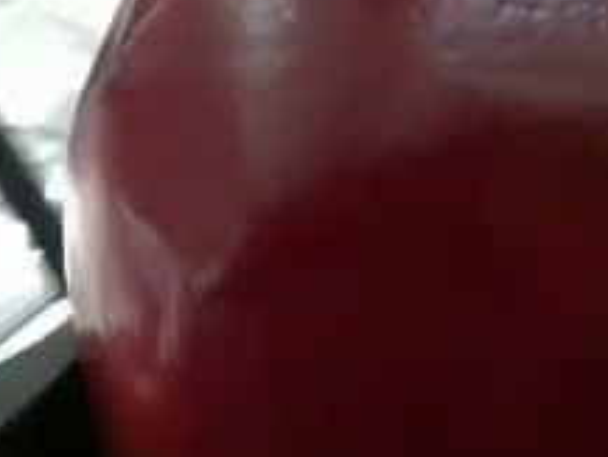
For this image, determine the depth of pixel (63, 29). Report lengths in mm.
Close to 3682 mm.
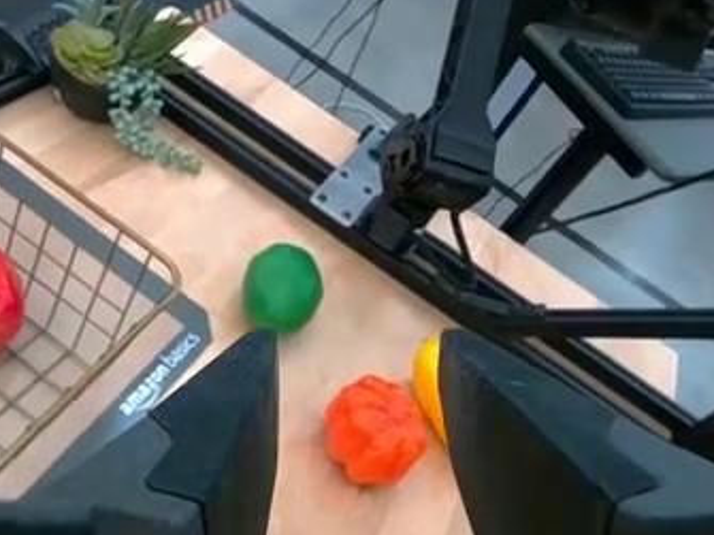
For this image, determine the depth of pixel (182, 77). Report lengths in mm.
Close to 715 mm.
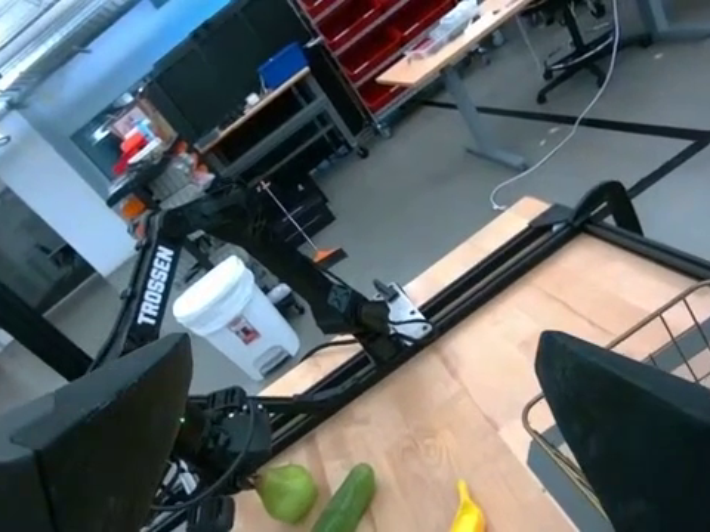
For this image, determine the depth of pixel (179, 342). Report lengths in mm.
Close to 97 mm.
